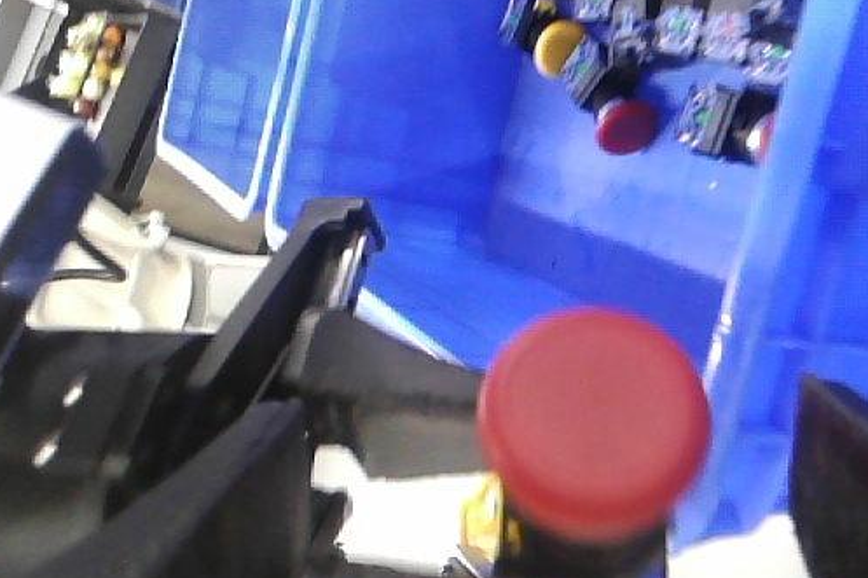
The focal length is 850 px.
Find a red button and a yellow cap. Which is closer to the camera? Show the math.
Red button: pixel (594, 409), depth: about 13.4 cm
Yellow cap: pixel (559, 39), depth: about 52.7 cm
Depths: 13.4 < 52.7
Closer to the camera: red button
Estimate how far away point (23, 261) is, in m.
0.16
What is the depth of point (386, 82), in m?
0.56
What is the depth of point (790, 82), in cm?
19.7
